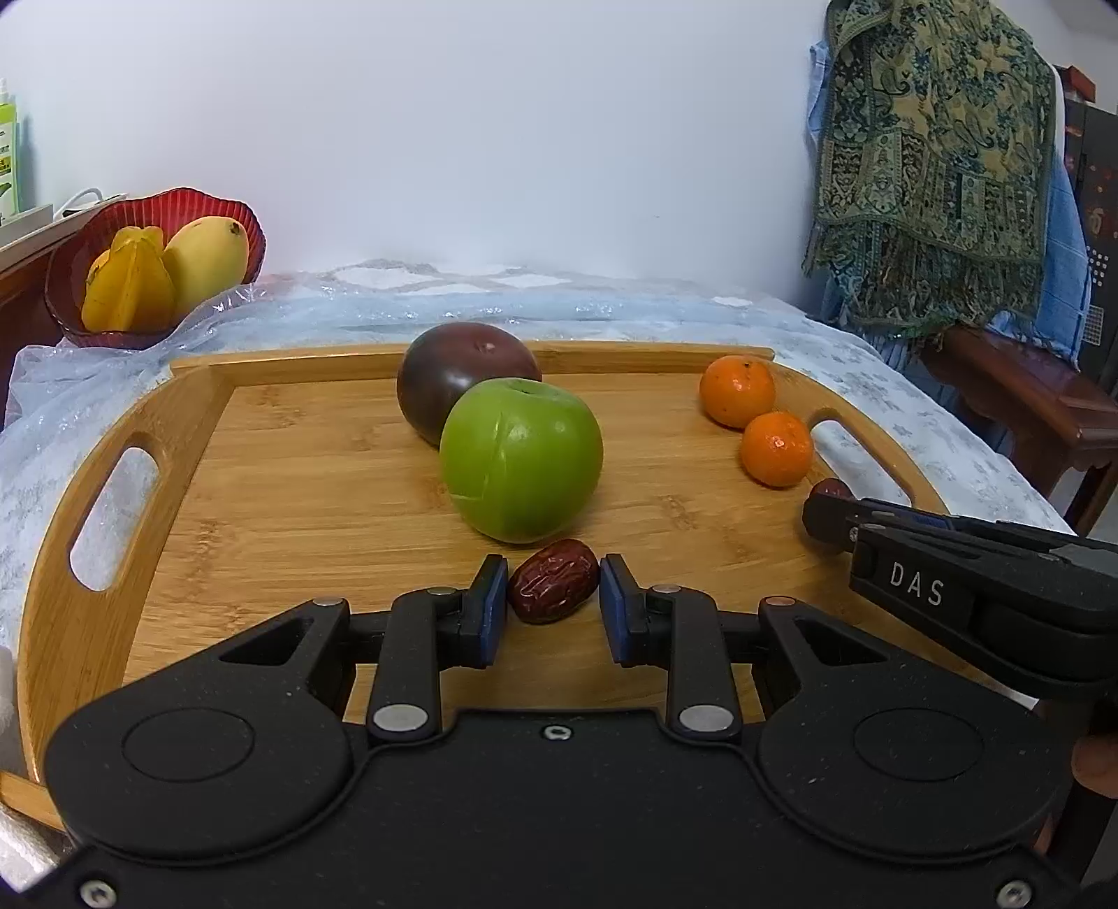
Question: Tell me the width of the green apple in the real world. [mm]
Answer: 55 millimetres

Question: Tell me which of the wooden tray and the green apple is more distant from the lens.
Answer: the wooden tray

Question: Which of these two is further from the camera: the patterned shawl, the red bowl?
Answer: the patterned shawl

